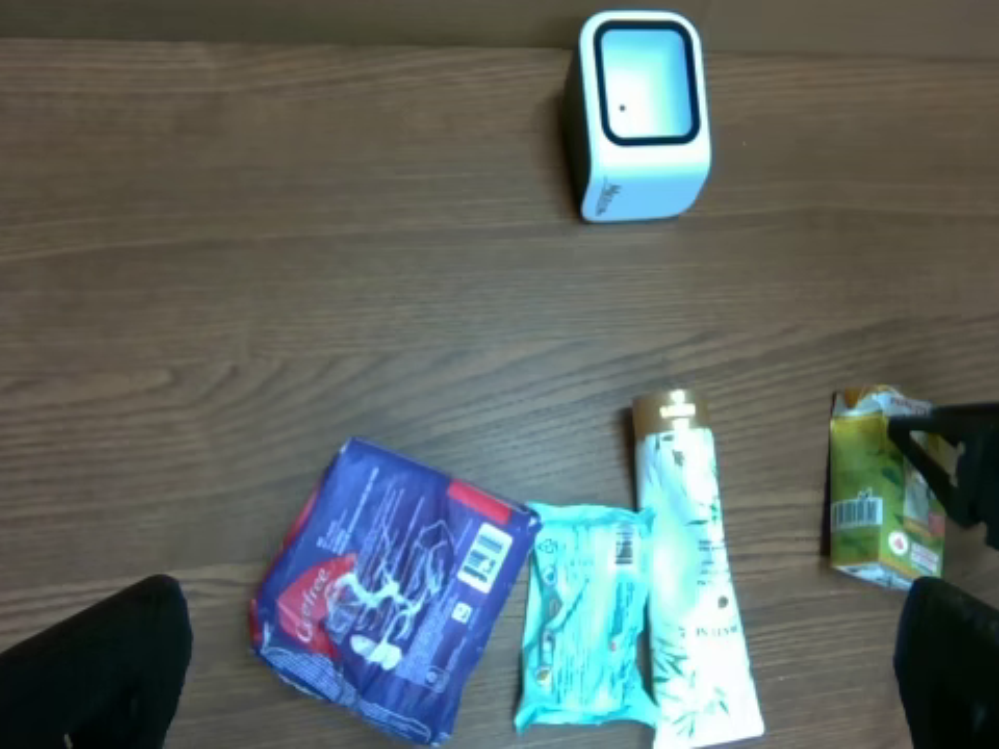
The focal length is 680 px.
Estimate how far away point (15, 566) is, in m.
0.37
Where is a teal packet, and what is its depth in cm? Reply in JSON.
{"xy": [592, 550], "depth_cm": 40.5}
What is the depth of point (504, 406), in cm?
45.1
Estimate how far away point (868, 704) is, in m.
0.43
